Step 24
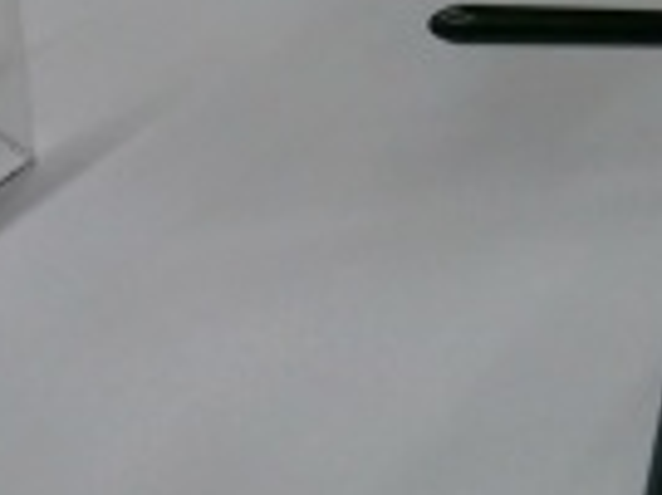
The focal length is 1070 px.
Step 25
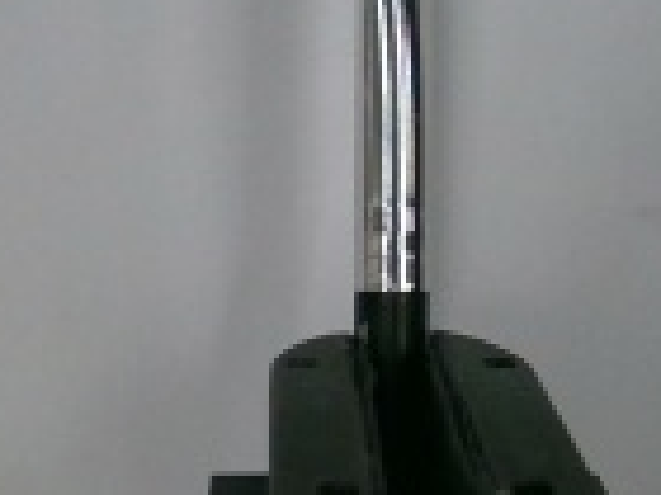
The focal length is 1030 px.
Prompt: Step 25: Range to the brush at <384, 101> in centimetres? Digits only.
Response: 12.2

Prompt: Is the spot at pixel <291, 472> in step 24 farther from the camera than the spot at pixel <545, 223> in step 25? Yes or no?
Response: yes

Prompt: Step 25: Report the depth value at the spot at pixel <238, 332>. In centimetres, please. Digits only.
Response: 12.4

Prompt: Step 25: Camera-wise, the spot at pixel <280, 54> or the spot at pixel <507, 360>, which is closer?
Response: spot at pixel <507, 360>

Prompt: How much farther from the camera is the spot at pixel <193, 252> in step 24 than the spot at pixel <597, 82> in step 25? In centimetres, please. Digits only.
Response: 18.5

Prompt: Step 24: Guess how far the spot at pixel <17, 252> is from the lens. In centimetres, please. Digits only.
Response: 30.3

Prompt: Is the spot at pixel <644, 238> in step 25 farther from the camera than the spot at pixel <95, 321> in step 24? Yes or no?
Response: no

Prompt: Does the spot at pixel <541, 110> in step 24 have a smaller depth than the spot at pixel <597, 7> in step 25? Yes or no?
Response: no

